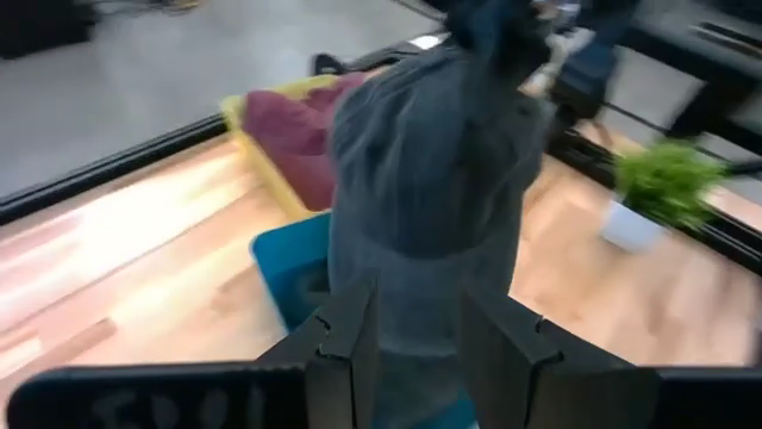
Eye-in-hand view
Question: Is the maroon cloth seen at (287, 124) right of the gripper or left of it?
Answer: Left

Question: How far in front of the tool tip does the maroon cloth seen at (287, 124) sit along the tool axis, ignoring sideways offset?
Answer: Approximately 39.4 cm

